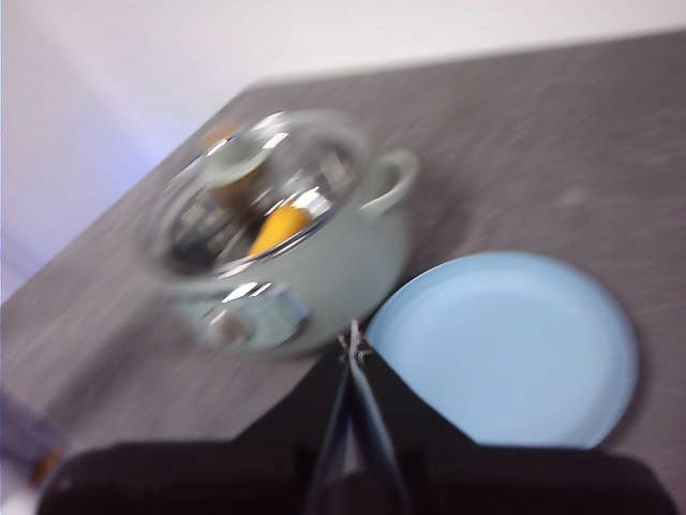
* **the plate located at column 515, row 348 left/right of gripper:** right
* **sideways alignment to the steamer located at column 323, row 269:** 22 mm to the left
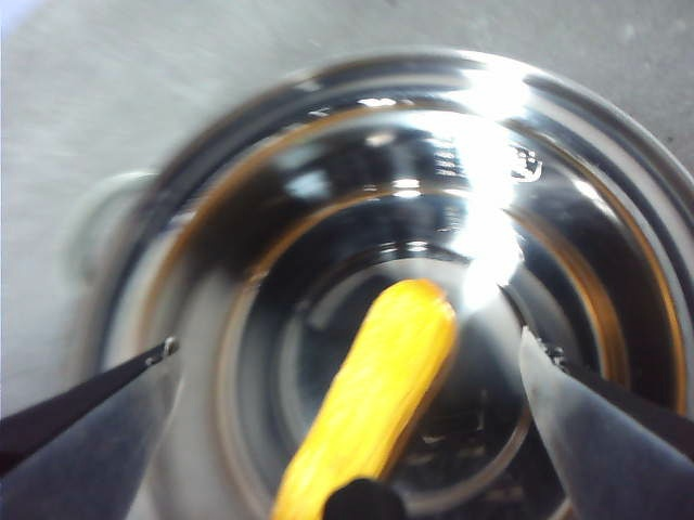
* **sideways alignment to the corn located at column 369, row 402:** 6 mm to the right
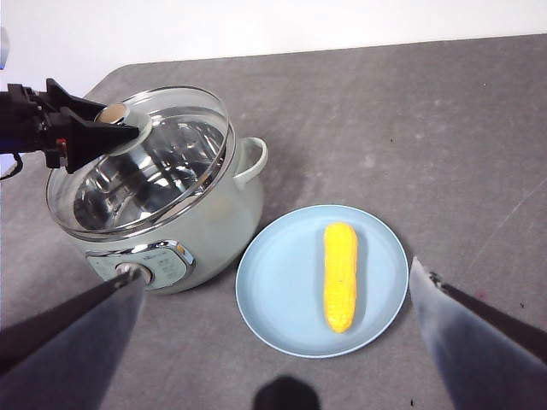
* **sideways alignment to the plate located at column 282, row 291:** 3 mm to the right
